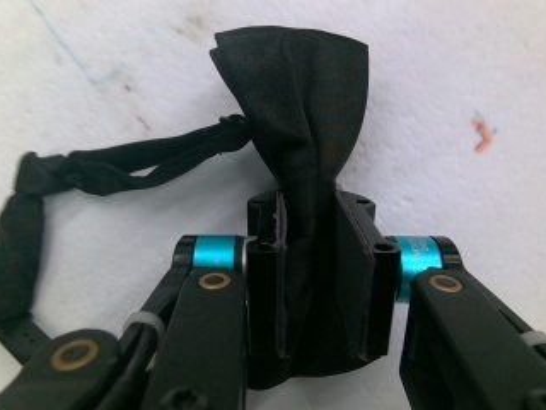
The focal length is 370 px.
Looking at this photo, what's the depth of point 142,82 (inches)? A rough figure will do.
~5 inches.
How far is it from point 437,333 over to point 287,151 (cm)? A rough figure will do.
~5 centimeters.
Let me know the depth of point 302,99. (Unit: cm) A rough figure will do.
~9 centimeters.
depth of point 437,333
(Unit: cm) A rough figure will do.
~6 centimeters.
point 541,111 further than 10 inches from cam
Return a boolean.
False
